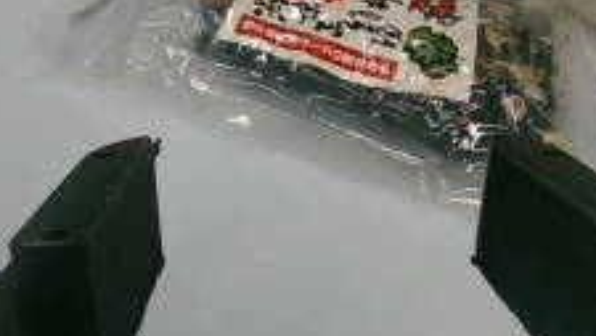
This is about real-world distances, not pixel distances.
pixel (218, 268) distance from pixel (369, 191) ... 7.8 cm.
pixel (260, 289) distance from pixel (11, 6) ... 19.6 cm.
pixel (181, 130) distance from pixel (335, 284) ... 9.7 cm.
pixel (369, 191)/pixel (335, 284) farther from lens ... Pixel (369, 191).
